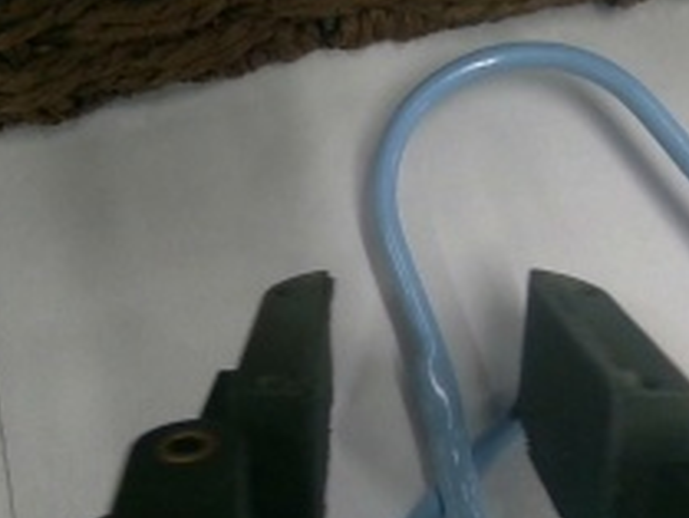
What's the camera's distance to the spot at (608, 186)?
4.7 in

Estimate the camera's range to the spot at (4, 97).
4.3 in

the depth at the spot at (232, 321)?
4.6 in

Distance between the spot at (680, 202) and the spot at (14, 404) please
4.5 in

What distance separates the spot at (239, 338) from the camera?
4.6 in

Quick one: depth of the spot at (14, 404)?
4.6 in

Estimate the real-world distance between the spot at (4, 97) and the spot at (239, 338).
2.0 in

